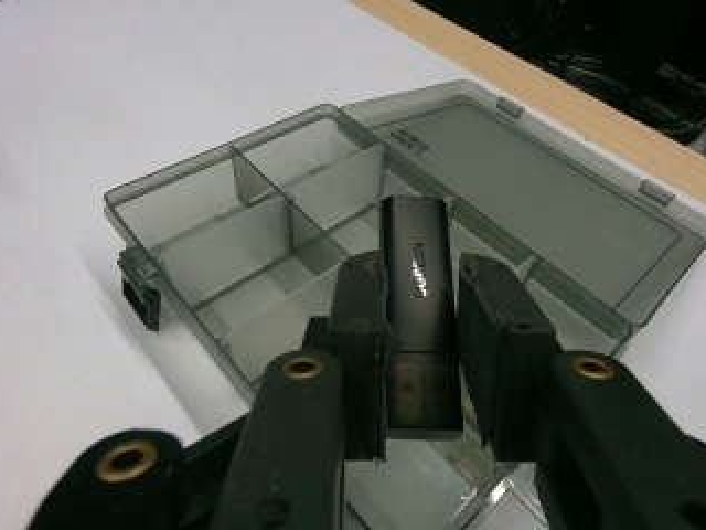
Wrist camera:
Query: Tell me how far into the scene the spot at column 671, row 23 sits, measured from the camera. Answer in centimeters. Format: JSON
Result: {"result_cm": 142.9}
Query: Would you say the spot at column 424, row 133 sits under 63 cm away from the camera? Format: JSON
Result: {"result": true}
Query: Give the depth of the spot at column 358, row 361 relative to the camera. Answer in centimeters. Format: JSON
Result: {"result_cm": 7.2}
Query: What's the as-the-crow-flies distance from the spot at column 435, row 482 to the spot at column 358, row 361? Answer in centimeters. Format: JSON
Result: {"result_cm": 13.5}
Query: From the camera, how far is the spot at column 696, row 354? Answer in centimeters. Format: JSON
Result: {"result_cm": 22.6}
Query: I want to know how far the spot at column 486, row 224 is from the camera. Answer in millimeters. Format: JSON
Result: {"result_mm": 219}
